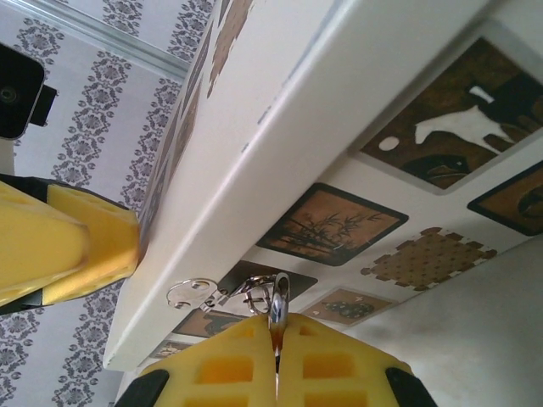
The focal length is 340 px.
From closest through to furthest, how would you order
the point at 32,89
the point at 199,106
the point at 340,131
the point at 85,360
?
the point at 340,131, the point at 199,106, the point at 32,89, the point at 85,360

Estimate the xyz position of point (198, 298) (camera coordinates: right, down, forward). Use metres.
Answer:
(-0.022, 0.028, 0.102)

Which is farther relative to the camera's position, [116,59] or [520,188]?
[116,59]

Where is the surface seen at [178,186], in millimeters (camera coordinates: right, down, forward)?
(-30, -7, 108)

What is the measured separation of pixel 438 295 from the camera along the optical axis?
0.354ft

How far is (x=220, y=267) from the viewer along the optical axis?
0.288 feet

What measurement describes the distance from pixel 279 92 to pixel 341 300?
0.086m

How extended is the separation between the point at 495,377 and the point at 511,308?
0.019 metres

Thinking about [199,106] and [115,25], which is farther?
[115,25]

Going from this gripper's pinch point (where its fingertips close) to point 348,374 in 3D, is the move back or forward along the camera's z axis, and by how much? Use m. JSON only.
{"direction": "back", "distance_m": 0.024}

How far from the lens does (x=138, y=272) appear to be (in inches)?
5.42

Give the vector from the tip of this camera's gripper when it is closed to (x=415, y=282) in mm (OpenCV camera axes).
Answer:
(45, -11, 13)

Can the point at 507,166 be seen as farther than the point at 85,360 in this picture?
No

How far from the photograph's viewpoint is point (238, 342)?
74mm

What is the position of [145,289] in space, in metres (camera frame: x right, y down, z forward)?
(-0.042, 0.027, 0.109)

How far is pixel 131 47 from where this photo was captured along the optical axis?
721 mm

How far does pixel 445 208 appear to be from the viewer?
76mm

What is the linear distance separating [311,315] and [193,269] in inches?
2.28

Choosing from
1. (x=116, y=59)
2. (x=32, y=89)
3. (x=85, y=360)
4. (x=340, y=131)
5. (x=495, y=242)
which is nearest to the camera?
(x=340, y=131)

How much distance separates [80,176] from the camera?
0.681m

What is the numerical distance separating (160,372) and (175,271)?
0.030 meters

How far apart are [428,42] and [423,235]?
5.3 centimetres

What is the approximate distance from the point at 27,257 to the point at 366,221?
106 millimetres

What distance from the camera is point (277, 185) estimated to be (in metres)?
0.064

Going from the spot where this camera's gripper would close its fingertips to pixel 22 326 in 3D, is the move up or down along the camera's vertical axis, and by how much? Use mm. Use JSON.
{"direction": "down", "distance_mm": 189}

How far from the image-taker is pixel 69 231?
112mm

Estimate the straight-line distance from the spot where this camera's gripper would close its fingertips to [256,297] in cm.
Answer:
1.5
